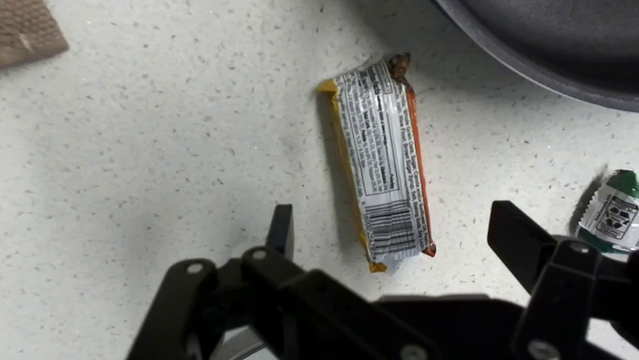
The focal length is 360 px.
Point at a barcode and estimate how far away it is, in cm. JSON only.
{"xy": [389, 215], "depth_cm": 19.7}
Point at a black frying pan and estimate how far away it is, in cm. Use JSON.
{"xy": [564, 40], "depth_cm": 17.9}
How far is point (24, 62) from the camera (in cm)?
19.0
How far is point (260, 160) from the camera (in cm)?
21.2
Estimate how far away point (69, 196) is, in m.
0.219
